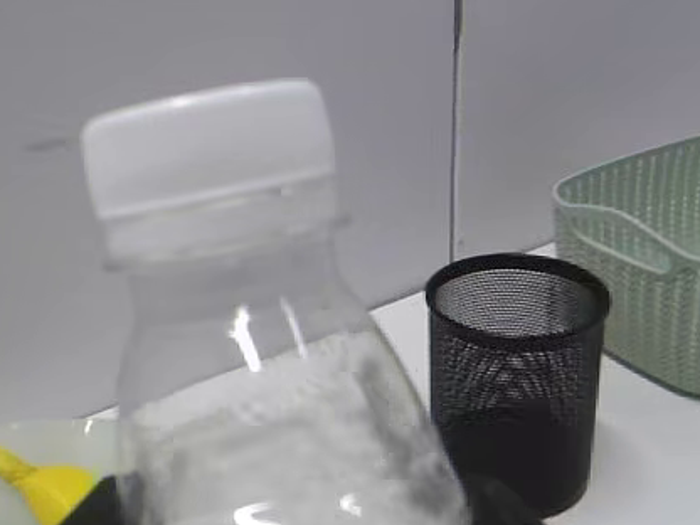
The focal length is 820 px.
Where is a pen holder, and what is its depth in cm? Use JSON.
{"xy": [517, 371], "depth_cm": 35.3}
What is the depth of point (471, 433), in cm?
38.0
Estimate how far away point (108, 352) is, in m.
0.489
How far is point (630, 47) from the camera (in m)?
0.610
